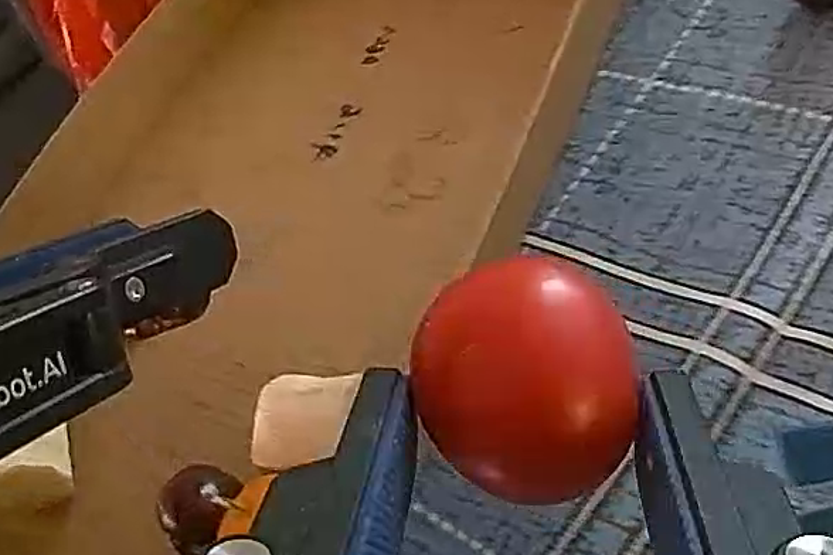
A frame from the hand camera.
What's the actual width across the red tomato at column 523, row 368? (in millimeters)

29 millimeters

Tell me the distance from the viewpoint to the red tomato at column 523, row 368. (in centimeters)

10.6 centimeters

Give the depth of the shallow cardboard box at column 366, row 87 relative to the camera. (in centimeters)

33.2 centimeters

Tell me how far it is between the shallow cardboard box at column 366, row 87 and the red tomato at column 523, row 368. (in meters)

0.240 meters

